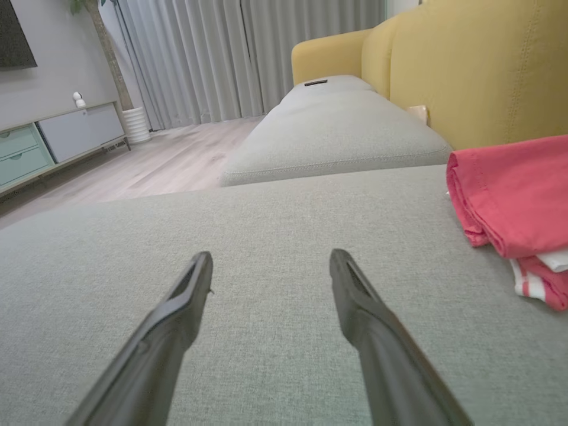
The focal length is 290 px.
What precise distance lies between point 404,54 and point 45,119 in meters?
2.398

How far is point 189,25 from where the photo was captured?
3501 mm

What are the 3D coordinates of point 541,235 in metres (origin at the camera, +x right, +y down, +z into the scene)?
(0.178, 0.015, 0.204)

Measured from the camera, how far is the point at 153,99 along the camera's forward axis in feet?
12.892

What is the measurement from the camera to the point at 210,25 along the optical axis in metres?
3.484

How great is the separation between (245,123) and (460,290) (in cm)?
346.3

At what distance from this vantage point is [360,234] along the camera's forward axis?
28.4cm

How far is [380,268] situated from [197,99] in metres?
4.124

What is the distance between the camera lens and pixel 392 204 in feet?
1.089

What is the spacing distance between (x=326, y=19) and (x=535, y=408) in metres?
3.925

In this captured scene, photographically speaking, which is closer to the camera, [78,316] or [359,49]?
[78,316]

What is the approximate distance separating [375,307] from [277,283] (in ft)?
0.547

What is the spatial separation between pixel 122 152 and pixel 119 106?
452mm

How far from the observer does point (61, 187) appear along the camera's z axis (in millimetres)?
2130

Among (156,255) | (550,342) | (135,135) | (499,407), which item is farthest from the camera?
(135,135)

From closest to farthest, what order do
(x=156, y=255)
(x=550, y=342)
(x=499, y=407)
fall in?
(x=499, y=407)
(x=550, y=342)
(x=156, y=255)

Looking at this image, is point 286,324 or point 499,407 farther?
point 286,324

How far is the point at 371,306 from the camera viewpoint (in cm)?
8.0

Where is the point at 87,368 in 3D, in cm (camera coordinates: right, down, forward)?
(-14.4, 11.4, 19.4)

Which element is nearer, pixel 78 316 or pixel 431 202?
pixel 78 316

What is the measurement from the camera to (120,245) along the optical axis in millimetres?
336

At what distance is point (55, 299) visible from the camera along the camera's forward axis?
10.35 inches

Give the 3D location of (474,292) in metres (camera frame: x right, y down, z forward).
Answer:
(0.135, 0.057, 0.208)
